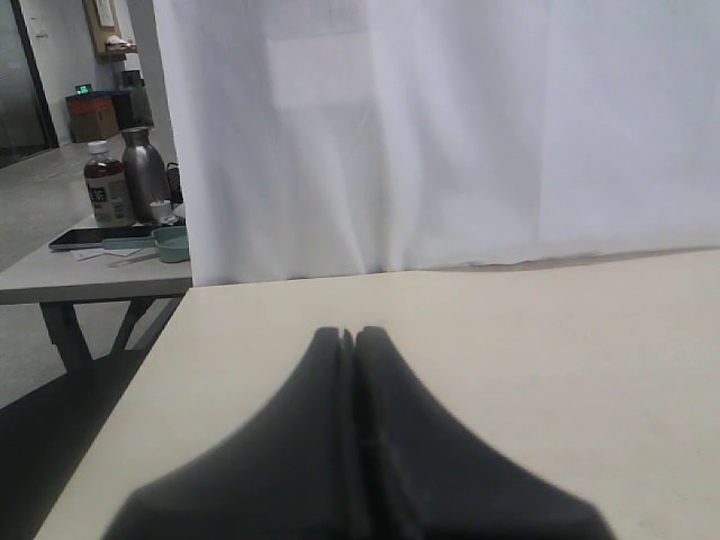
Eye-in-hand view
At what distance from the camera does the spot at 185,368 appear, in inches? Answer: It's 22 inches away.
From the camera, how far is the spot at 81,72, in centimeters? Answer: 490 centimeters from the camera.
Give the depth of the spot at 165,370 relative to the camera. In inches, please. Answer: Roughly 22 inches.
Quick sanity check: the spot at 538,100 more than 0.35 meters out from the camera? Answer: yes
